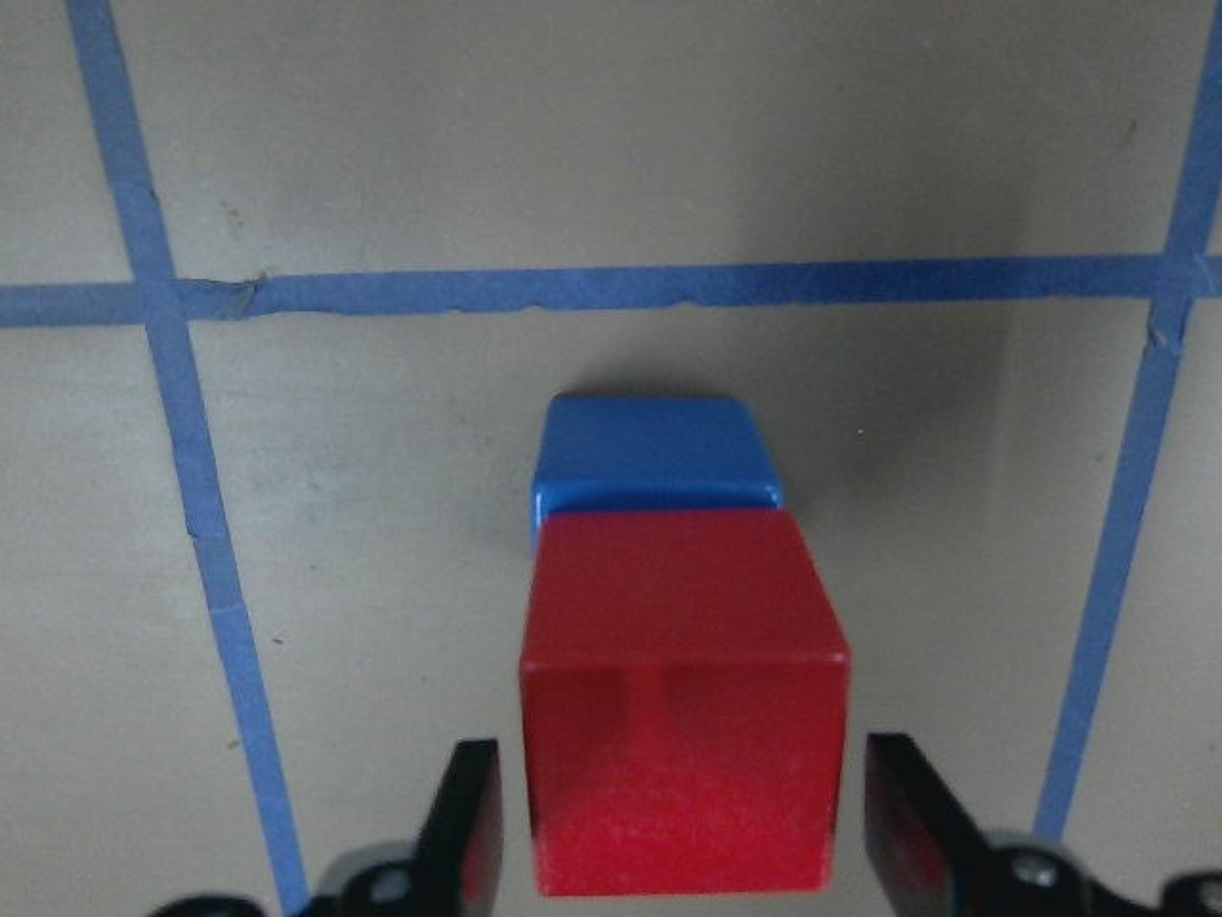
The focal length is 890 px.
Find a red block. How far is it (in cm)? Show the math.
Pixel: (684, 650)
Endpoints: (524, 705), (845, 699)
Size in the image = sqrt((845 - 524)^2 + (705 - 699)^2) = 321 px
Physical size: about 4.8 cm
Distance = focal length * physical size / size in the image = 890 * 4.8 / 321 = 13.3 cm
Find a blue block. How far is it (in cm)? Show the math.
Pixel: (613, 453)
Endpoints: (537, 468), (761, 441)
Size in the image = sqrt((761 - 537)^2 + (468 - 441)^2) = 226 px
Physical size: about 4.9 cm
Distance = focal length * physical size / size in the image = 890 * 4.9 / 226 = 19.3 cm
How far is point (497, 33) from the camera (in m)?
0.18
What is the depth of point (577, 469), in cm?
17.9
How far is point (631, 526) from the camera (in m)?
0.17
